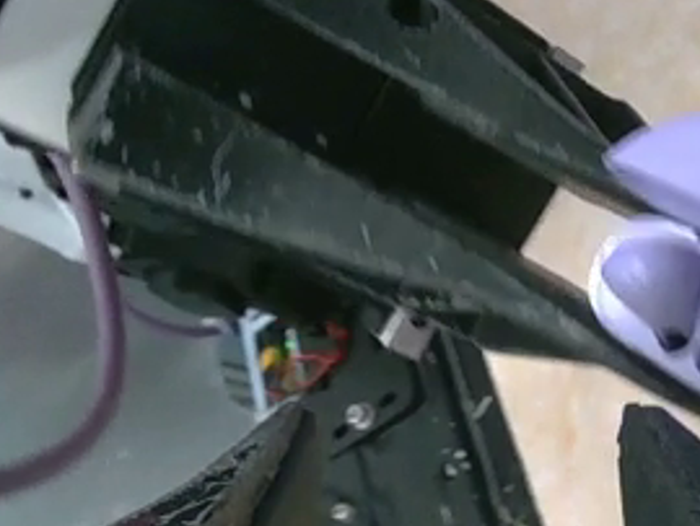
| measured depth of the point at [164, 314] | 69.4cm. |
| the point at [60, 141] distance from lens | 20.3cm. |
| estimated depth of the point at [307, 299] | 54.9cm. |
| line length the point at [582, 29] to the point at [307, 299] | 20.1cm. |
| depth to the point at [245, 136] | 18.7cm. |
